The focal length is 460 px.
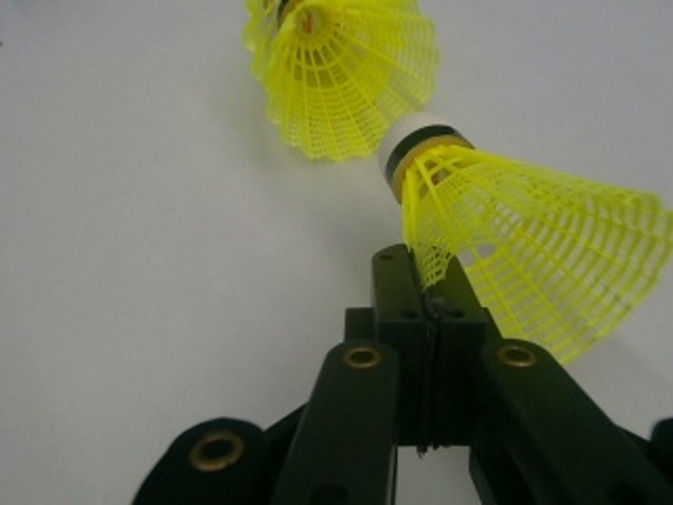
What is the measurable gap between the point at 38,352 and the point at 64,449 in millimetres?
30

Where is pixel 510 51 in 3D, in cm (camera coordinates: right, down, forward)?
(8.8, -10.2, 22.5)

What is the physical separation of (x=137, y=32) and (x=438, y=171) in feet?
0.591

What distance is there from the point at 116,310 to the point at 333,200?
0.260 feet

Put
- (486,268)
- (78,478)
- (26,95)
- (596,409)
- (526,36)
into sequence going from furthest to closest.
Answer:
(526,36) → (26,95) → (486,268) → (78,478) → (596,409)

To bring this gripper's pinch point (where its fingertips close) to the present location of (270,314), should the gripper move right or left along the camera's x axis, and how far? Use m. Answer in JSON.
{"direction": "left", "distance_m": 0.038}

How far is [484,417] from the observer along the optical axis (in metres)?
0.070

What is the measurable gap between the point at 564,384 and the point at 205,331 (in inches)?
4.15

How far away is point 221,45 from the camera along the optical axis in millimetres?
216

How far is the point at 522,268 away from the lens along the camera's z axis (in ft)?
0.447

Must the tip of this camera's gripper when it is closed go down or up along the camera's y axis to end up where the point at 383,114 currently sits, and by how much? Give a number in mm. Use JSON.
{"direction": "up", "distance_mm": 65}

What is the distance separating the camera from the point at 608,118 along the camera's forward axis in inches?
7.90

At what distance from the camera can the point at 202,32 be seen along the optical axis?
8.67 inches

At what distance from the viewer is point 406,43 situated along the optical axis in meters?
0.179

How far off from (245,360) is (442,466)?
0.062 m

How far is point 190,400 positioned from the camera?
5.09 inches

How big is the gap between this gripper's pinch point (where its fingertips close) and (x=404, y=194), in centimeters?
2.3

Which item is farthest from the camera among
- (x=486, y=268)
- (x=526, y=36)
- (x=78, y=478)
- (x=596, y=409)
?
(x=526, y=36)

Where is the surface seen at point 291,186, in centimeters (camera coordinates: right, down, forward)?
(-1.6, -2.5, 17.2)

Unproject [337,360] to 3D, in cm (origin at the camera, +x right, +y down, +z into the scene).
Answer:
(0.0, 1.7, 7.2)

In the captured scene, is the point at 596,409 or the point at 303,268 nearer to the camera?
the point at 596,409

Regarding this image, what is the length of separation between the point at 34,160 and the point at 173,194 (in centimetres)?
5.3

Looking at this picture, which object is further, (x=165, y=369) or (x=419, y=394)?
(x=165, y=369)

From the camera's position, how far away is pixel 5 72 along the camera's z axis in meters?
0.198

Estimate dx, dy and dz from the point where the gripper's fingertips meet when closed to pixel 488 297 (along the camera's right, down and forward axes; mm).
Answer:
(30, 6, 28)

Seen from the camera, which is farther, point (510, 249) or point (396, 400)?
point (510, 249)

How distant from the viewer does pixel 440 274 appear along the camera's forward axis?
9.3 centimetres
